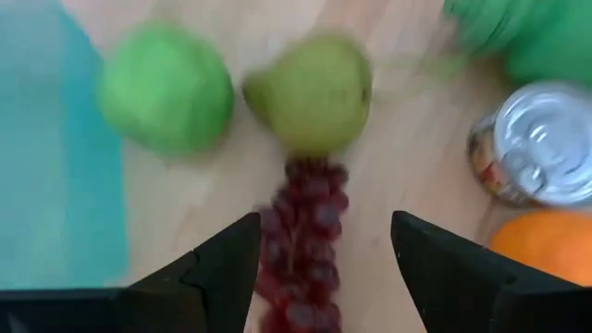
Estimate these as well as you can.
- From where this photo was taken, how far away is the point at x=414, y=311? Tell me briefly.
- It's 21 cm away.
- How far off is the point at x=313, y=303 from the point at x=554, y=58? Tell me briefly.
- 22 cm or so.
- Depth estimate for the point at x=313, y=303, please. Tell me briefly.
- It's 18 cm away.
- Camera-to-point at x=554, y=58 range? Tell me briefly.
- That's 19 cm.
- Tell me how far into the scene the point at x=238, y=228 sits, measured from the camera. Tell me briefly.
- Close to 9 cm.
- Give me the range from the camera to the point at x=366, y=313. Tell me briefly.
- I'd estimate 21 cm.
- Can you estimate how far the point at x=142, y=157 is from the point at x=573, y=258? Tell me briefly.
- roughly 28 cm
